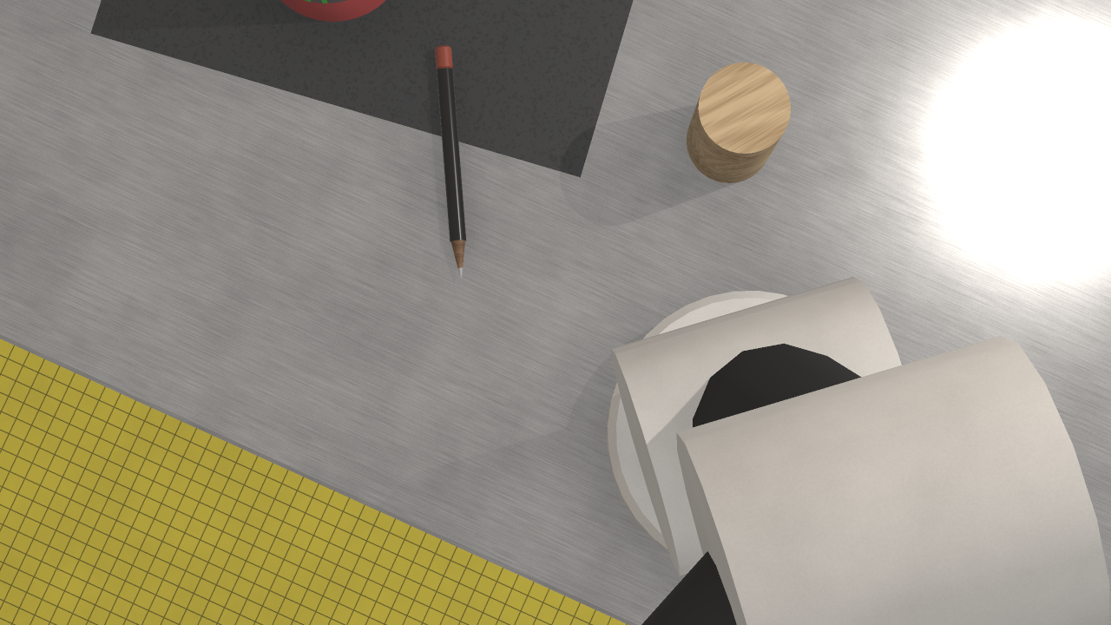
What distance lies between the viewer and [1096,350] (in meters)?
1.122

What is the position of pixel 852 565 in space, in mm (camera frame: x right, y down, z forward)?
(93, 79, 698)

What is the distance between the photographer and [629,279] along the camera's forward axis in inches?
44.27

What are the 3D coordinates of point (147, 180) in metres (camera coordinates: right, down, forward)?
(-0.205, -0.067, 1.128)

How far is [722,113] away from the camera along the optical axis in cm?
104.3

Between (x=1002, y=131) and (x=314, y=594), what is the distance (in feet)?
2.805

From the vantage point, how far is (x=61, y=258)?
1124 mm

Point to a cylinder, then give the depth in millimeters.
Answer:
(738, 121), 1043 millimeters

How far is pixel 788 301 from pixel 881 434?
28.8cm

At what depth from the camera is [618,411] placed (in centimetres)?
108.3

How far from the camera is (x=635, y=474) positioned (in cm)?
108.0

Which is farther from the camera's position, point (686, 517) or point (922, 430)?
point (686, 517)

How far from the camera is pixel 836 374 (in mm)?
865

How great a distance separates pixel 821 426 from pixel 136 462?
1176 millimetres

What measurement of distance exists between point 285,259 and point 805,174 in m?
0.265

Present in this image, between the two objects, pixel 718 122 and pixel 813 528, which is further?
pixel 718 122

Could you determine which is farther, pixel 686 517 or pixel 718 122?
pixel 718 122

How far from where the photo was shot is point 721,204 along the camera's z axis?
112.8 cm
